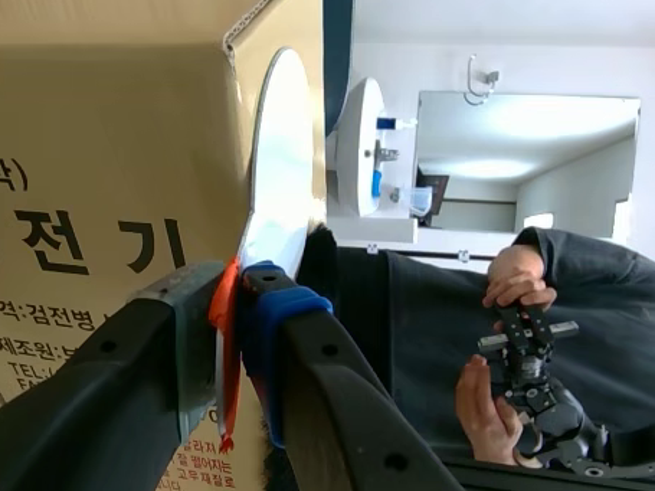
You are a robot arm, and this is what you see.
By how much does the camera's distance to the surface at (408, 183) exceed its distance to the surface at (300, 163)?
251.3 centimetres
What's the distance to the surface at (174, 392) from the camera position?
9.8 centimetres
I want to know how far the surface at (94, 438) is from the camera.
7.1 centimetres
